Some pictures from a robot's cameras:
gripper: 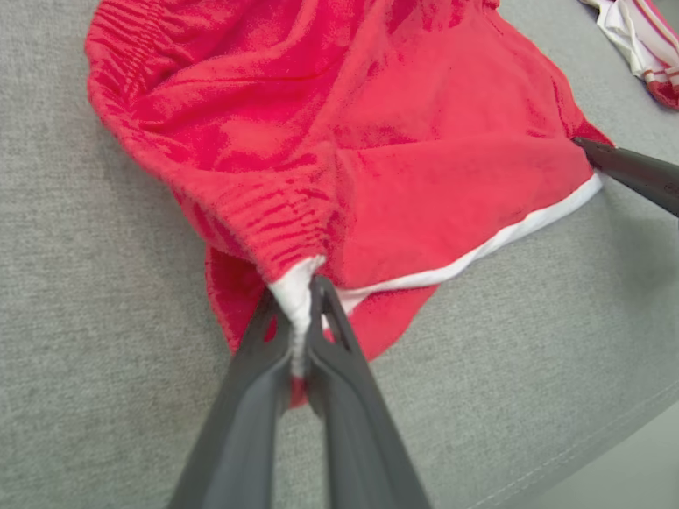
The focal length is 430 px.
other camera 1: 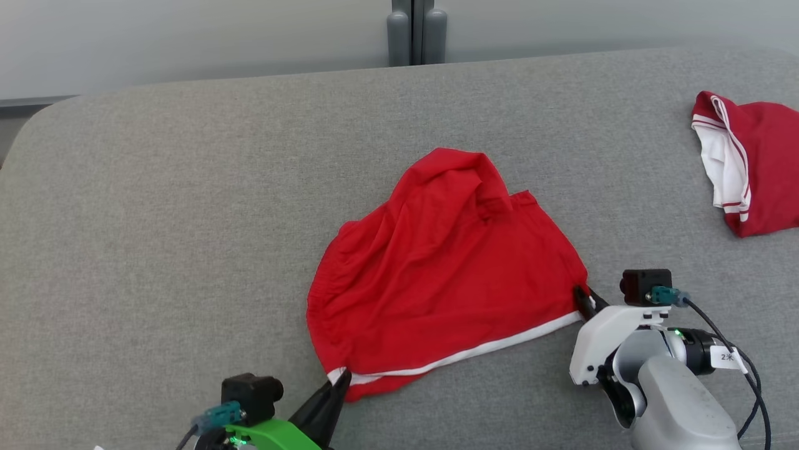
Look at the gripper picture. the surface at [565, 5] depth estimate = 17 in
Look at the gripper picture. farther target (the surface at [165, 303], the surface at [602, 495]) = the surface at [602, 495]
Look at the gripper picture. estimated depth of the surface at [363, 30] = 7 in
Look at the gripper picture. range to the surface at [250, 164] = 6 in
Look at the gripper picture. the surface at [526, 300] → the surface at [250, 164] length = 6 in
